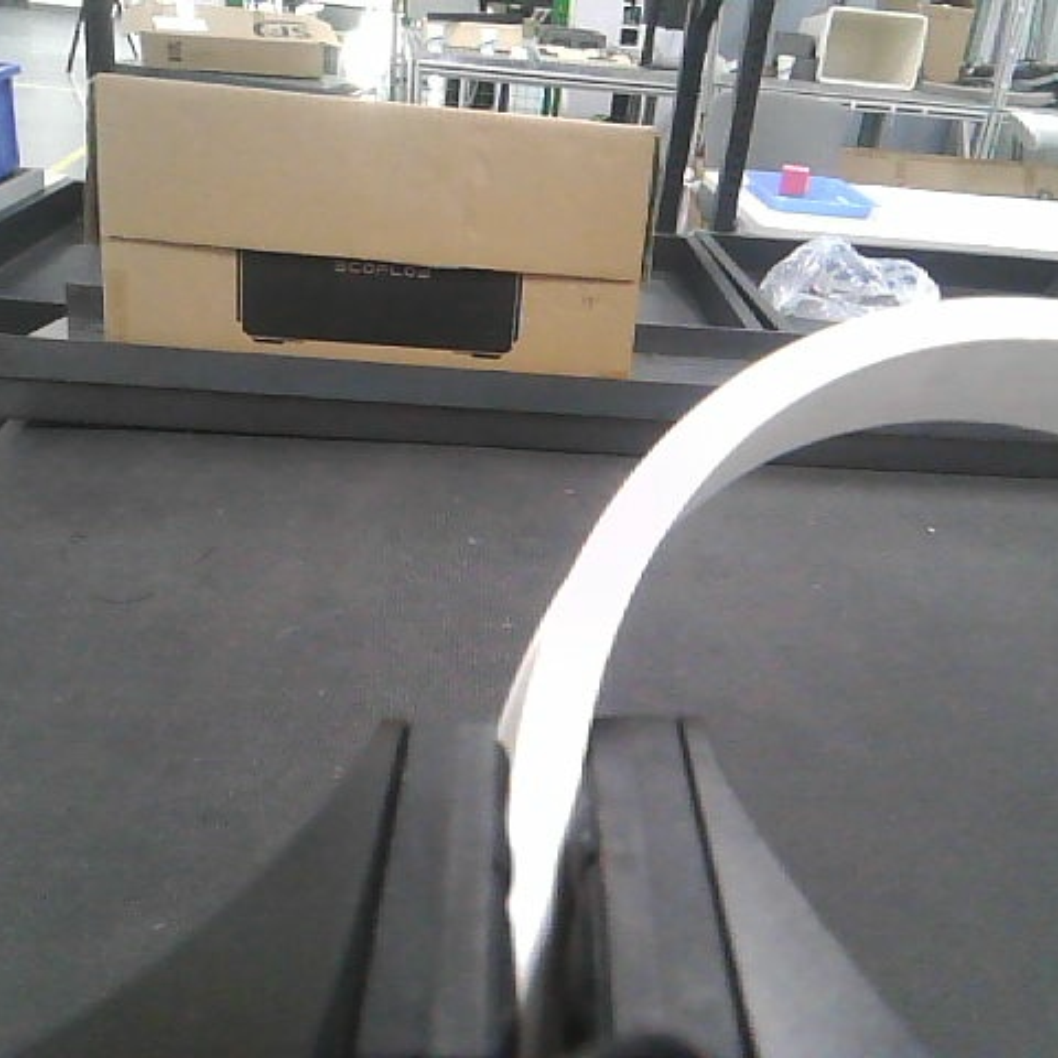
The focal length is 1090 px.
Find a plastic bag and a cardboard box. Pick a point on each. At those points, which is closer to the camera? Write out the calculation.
Plastic bag: at (823, 281), depth: about 175.3 cm
Cardboard box: at (349, 230), depth: about 91.9 cm
Compare the depths: 91.9 < 175.3
Answer: cardboard box
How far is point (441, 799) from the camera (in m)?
0.089
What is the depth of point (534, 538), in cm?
85.9
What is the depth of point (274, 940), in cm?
7.4
